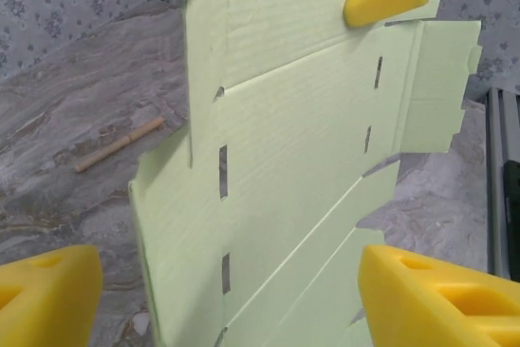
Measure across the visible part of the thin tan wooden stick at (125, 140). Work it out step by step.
Physical span ≈ 14.1 cm
Edge pixels: (75, 169), (163, 119)
Apparent span = √((163 - 75)² + (169 - 119)²) = 101 px
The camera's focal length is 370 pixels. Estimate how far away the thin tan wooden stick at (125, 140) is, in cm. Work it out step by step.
Distance = focal length × physical span / apparent span = 370 × 14.1 / 101 = 51.7 cm
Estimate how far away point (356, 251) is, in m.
0.264
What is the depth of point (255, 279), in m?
0.157
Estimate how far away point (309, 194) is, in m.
0.182
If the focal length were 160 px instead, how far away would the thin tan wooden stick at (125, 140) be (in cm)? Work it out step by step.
Distance = focal length × physical span / apparent span = 160 × 14.1 / 101 = 22.3 cm
